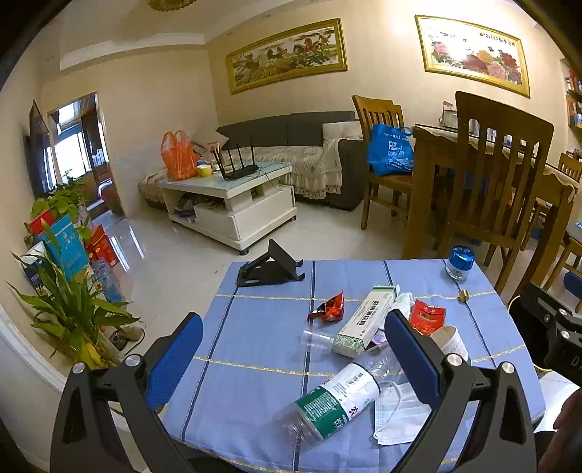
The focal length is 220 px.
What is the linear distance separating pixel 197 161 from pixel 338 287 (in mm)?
1646

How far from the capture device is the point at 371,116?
45.21 inches

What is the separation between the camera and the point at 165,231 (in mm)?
1830

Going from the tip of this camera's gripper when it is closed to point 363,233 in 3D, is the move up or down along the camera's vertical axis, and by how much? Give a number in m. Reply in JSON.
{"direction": "up", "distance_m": 0.157}

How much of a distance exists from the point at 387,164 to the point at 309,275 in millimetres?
996

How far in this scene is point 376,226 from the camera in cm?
150.2

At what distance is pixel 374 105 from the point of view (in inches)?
44.94

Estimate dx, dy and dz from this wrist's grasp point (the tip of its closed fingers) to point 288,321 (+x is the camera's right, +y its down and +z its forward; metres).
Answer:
(-0.006, 0.088, 0.246)

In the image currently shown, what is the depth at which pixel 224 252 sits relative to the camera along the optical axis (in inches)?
56.40

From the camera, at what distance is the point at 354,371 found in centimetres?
23.5

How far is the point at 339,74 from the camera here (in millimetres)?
1810

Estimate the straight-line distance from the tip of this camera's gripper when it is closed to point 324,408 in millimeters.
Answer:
157

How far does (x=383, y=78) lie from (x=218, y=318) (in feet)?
8.045

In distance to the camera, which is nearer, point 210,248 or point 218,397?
point 218,397

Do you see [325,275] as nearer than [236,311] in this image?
No

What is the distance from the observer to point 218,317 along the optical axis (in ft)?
1.299

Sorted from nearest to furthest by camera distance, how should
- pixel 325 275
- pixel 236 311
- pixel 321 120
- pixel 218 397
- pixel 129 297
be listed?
pixel 218 397 → pixel 236 311 → pixel 325 275 → pixel 129 297 → pixel 321 120

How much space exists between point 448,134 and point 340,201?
114.9cm

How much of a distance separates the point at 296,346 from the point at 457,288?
357mm

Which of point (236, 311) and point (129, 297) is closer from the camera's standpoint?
point (236, 311)

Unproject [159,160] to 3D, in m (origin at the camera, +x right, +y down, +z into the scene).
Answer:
(-1.870, -1.275, 2.552)

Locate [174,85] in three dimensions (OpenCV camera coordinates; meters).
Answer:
(-1.729, -2.425, 2.241)

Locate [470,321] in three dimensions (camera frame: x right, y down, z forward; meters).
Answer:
(0.332, 0.132, 0.303)

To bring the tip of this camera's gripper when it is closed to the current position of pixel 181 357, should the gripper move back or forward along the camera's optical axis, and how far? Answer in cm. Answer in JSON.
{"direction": "back", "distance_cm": 4.9}

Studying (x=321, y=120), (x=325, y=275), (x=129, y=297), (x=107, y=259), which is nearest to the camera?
(x=325, y=275)

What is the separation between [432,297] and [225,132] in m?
3.366

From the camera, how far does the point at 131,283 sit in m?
1.242
